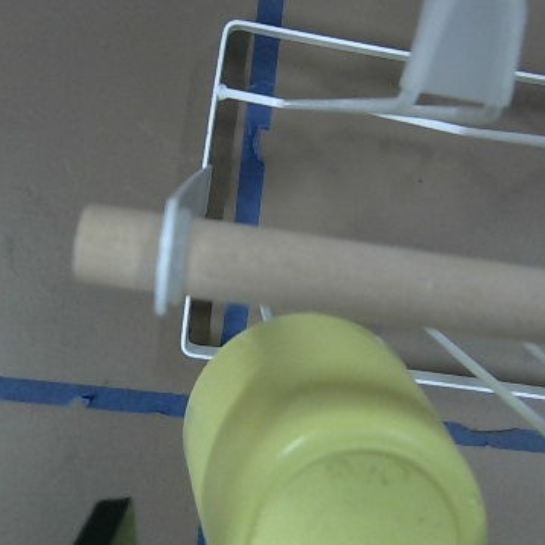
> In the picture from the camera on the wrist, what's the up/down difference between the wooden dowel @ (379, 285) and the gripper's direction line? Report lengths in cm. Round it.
6 up
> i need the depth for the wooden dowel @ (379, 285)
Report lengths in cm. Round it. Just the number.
12
